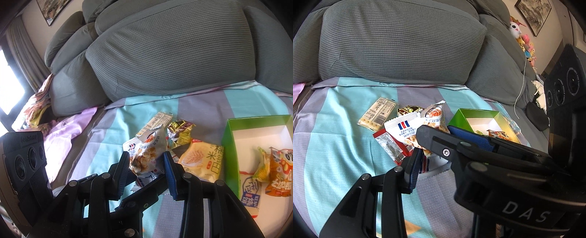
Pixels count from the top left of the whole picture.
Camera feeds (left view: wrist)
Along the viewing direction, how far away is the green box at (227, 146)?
0.156 m
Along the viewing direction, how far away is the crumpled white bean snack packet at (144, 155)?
0.110 m
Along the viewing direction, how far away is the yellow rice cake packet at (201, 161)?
0.169 m
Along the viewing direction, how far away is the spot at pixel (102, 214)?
0.041 m
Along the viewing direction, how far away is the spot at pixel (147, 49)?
0.294 m
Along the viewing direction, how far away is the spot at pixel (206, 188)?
0.064 m
